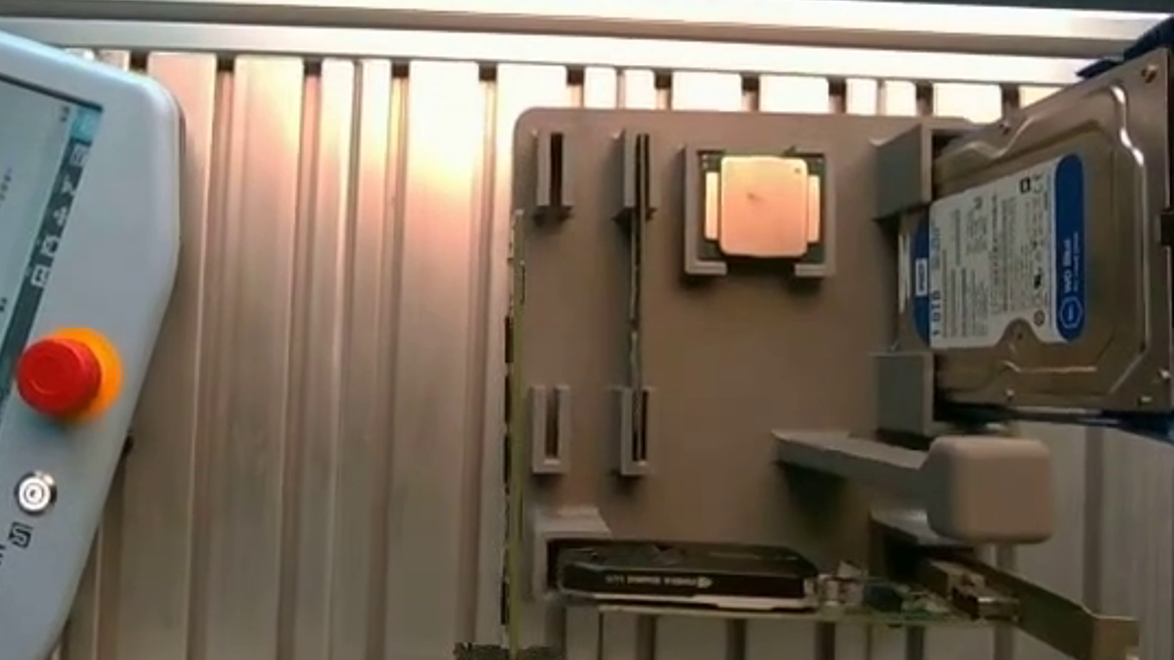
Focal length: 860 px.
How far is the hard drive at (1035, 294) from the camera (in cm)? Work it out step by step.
True size ≈ 10.2 cm
Edges: (1035, 105), (1035, 411)
Size in the image = 411 - 105 = 306 px
Distance from the camera = focal length * true size / size in the image = 860 * 10.2 / 306 = 28.7 cm
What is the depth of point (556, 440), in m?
0.355
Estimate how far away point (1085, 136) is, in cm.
26.1
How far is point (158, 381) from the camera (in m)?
0.383
